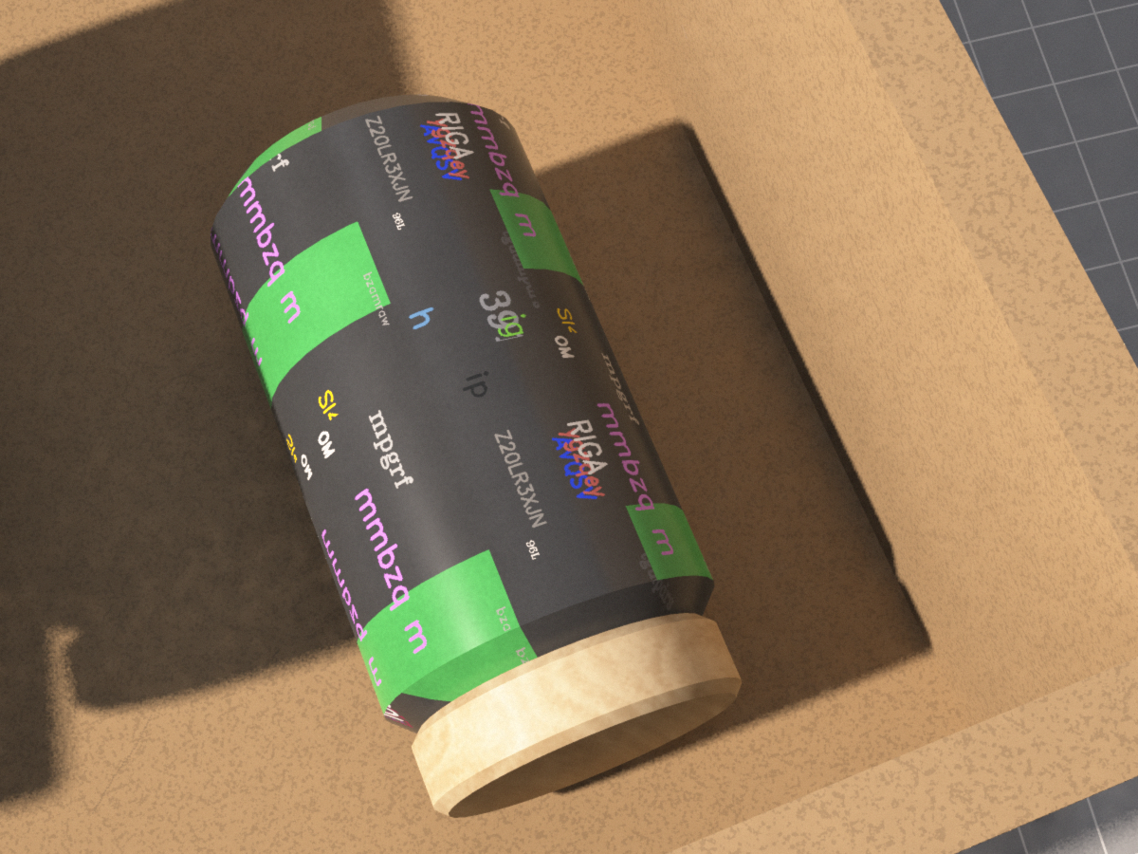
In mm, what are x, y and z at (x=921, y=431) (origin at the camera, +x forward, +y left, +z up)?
(301, -60, -1)

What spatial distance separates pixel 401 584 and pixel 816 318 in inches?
3.89

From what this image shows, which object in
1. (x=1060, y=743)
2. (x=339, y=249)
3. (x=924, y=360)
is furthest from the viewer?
(x=339, y=249)

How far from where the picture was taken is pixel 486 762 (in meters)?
0.288

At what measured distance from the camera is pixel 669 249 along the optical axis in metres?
0.376

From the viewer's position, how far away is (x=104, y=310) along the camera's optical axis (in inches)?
14.69

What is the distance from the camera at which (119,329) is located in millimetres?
372

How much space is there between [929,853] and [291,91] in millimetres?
236

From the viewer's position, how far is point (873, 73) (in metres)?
0.258

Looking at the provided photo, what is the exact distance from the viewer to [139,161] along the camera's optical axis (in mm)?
384

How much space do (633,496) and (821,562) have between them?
0.068m

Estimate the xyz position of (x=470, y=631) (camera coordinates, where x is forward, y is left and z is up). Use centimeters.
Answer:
(28.8, 1.6, -3.3)

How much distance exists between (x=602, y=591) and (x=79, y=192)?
165 millimetres

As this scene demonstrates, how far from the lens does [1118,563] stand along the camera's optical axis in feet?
0.781

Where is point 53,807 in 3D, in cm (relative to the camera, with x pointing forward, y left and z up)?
(34.1, 10.0, -7.4)

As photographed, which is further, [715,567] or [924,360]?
[715,567]

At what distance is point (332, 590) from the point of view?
0.354m

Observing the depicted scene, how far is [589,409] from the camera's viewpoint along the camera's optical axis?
306mm

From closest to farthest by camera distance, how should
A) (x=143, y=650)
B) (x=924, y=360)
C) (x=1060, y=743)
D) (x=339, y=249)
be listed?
(x=1060, y=743), (x=924, y=360), (x=339, y=249), (x=143, y=650)

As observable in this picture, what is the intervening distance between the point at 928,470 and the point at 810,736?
6.7 cm

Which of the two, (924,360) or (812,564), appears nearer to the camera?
(924,360)

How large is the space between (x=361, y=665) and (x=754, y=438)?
92mm
